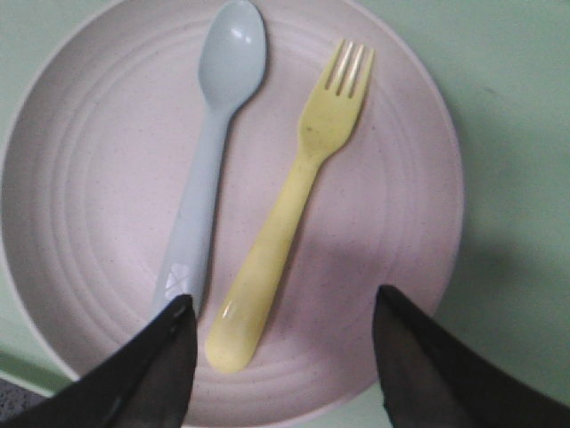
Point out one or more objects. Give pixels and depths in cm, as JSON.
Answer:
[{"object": "pale blue spoon", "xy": [207, 160], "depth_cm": 20.3}]

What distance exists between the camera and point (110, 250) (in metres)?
0.204

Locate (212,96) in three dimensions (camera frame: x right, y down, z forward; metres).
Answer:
(-0.033, -0.051, 0.210)

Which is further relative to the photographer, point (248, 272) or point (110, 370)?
point (248, 272)

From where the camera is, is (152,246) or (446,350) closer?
(446,350)

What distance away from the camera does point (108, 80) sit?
8.29 inches

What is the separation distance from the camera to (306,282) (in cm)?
20.1

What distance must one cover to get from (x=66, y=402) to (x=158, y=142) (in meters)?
0.158

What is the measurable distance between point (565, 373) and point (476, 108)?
127 mm

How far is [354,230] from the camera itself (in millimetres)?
204

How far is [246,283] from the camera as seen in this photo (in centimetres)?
19.5

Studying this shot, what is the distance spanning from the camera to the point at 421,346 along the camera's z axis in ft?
0.274

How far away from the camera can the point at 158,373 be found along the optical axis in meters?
0.082

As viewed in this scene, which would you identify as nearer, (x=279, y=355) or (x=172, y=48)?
(x=279, y=355)

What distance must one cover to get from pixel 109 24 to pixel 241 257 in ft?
0.402

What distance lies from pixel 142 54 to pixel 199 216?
84 mm

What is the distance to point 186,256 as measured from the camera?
0.197 m

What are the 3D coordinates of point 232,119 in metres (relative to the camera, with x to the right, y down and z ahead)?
(-0.024, -0.040, 0.209)
